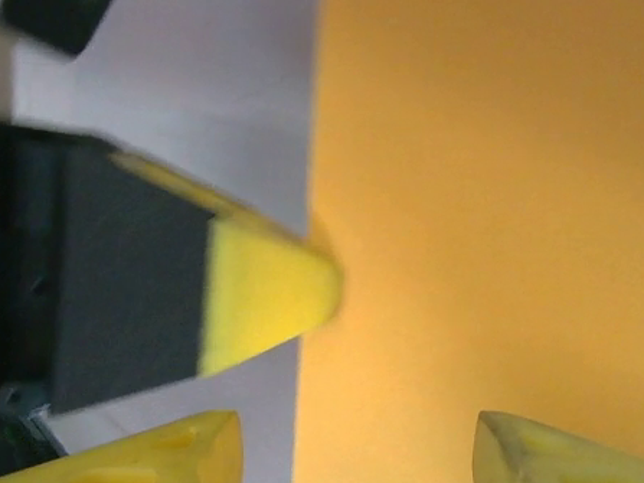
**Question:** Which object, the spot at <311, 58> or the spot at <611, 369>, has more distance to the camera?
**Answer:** the spot at <311, 58>

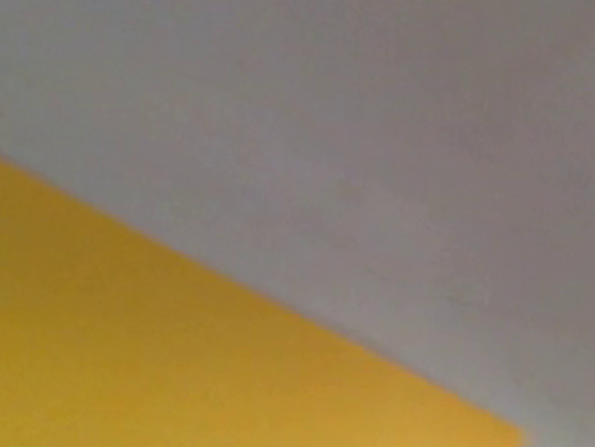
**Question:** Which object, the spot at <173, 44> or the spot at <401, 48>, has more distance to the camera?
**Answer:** the spot at <401, 48>

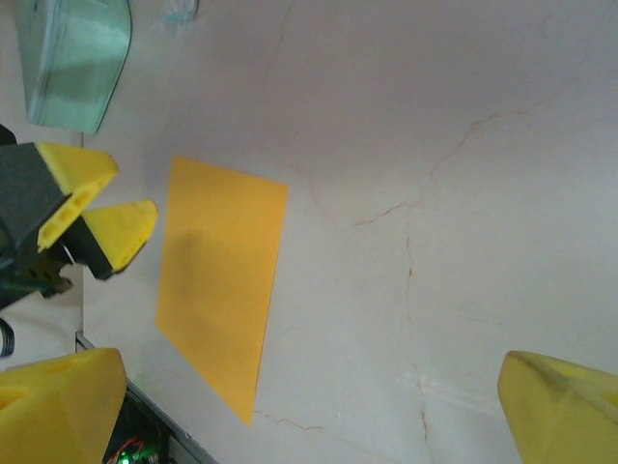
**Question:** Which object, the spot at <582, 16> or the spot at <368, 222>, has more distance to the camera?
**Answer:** the spot at <368, 222>

